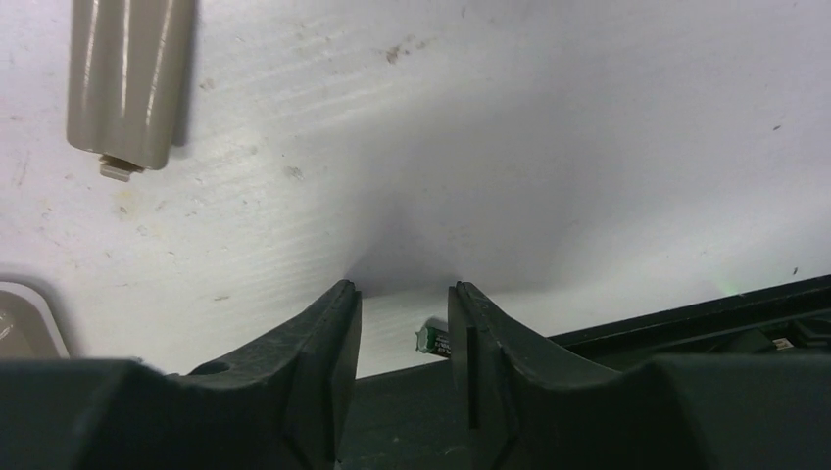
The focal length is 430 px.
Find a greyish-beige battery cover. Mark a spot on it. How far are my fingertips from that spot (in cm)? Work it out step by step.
Where the fingertips would meet: pixel (403, 286), depth ≈ 14.9 cm
Greyish-beige battery cover: pixel (130, 33), depth ≈ 9.8 cm
Forward = object depth - fingertip depth = 9.8 - 14.9 = -5.1 cm
Right of the fingertips ≈ -6.3 cm
Down from the fingertips ≈ -6.5 cm
Distance = sqrt(forward^2 + right^2 + down^2) = sqrt((-5.1)^2 + (-6.3)^2 + (-6.5)^2) = 10.4 cm
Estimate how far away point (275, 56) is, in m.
0.108
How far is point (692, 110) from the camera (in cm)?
12.0
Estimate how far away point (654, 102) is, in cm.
11.8
